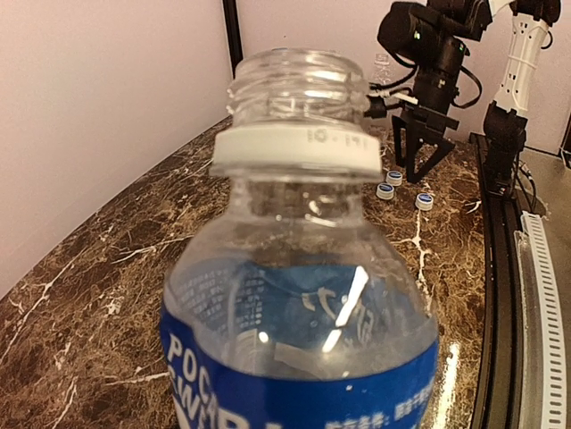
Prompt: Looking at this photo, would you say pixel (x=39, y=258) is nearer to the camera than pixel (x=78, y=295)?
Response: no

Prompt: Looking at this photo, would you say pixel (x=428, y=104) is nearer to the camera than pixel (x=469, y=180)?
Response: yes

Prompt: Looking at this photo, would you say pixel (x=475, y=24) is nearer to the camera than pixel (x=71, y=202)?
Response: yes

